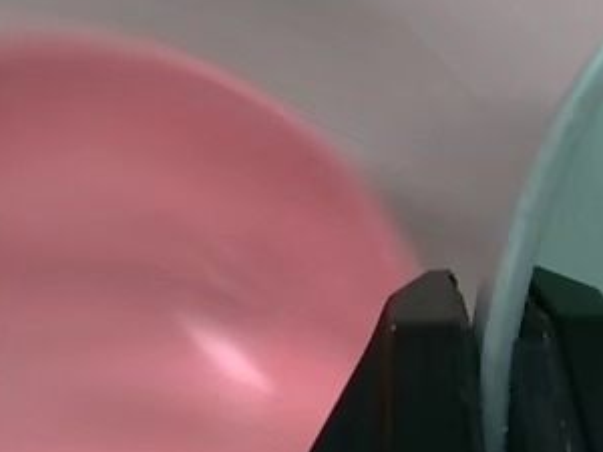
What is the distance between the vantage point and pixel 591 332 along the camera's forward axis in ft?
0.23

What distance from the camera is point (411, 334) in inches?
2.84

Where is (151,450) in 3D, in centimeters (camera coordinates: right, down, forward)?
(-3.5, 5.3, 19.4)

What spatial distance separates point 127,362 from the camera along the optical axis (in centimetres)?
19.6

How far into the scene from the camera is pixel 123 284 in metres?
0.20

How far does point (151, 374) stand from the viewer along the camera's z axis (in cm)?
19.8

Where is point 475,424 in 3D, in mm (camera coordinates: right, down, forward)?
(14, 16, 65)

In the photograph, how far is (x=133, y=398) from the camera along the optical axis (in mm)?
195

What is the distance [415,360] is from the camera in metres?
0.07

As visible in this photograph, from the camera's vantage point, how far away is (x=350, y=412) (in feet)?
0.23

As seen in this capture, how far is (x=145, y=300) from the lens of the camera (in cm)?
20.0

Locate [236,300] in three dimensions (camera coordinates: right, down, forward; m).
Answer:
(-0.016, 0.019, 0.205)

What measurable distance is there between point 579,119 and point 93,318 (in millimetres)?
147
